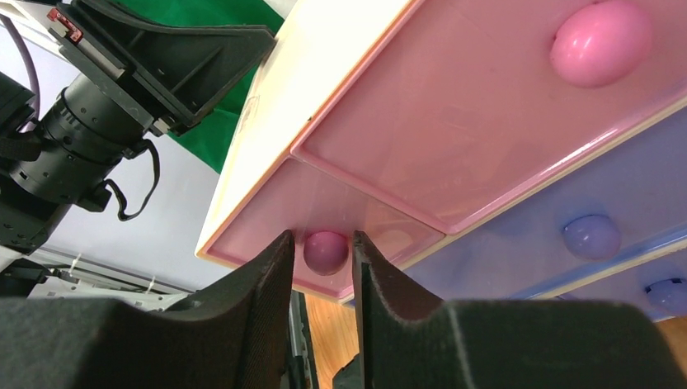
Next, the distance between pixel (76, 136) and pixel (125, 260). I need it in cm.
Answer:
62.5
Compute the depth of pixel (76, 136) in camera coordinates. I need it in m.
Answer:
0.246
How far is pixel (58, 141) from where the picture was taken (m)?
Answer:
0.246
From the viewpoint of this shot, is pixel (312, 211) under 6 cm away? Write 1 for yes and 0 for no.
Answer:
0
